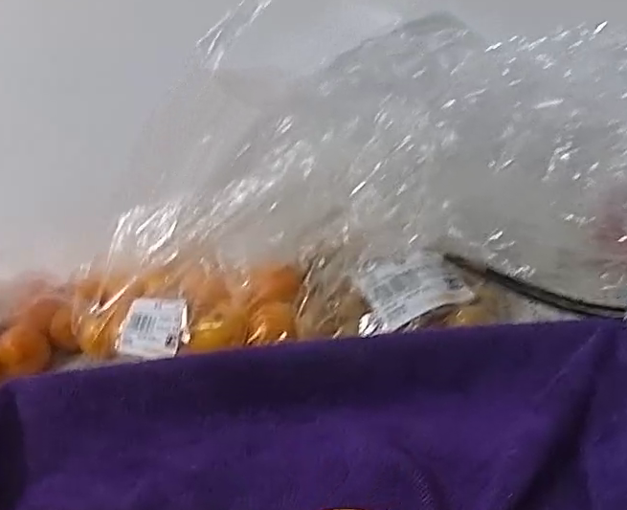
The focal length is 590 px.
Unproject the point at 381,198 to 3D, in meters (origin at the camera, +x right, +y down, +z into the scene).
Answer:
(0.040, -0.035, 0.354)

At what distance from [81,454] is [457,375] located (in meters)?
0.190

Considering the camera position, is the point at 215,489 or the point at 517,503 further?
the point at 215,489

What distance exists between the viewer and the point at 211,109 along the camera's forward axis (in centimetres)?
41.1

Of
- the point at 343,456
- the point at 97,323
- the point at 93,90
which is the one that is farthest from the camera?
the point at 93,90

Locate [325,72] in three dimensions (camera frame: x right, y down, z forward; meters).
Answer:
(0.007, -0.125, 0.387)

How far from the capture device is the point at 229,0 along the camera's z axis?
38.8cm

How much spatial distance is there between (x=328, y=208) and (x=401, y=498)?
0.678ft

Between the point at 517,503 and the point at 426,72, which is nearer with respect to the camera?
the point at 517,503

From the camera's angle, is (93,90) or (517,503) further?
(93,90)

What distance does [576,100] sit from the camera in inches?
13.48

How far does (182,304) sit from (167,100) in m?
0.162

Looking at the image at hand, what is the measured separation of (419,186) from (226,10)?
188mm

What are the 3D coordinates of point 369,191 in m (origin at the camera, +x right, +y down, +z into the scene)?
(0.034, -0.039, 0.359)

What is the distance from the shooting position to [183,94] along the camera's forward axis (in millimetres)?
414

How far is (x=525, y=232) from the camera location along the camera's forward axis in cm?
31.5

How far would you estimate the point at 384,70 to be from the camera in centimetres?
37.6

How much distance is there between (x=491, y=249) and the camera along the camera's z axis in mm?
311

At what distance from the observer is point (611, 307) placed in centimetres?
25.6

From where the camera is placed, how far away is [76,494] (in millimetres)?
250

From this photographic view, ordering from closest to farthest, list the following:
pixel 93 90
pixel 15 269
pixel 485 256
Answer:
pixel 485 256 < pixel 93 90 < pixel 15 269

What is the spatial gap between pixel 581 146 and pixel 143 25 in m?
0.310

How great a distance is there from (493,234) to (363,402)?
126 mm
